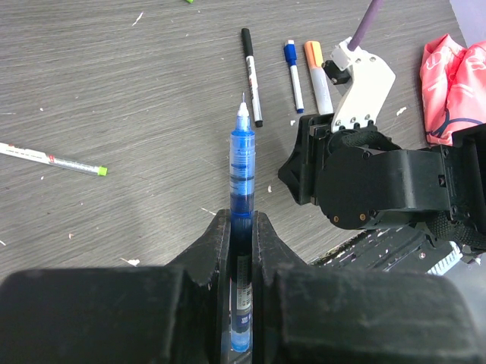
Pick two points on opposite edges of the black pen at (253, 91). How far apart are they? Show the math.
Real size ≈ 14.2 cm
Edges: (244, 28), (259, 127)
Size in pixels = sqrt((259 - 244)^2 + (127 - 28)^2) = 100 px
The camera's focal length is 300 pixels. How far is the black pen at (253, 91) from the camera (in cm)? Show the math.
Depth = focal length * real size / size in pixels = 300 * 14.2 / 100 = 42.6 cm
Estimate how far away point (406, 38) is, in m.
0.565
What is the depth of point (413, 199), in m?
0.170
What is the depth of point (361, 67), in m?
0.262
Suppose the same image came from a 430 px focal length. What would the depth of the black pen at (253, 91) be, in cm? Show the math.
Depth = focal length * real size / size in pixels = 430 * 14.2 / 100 = 61.1 cm
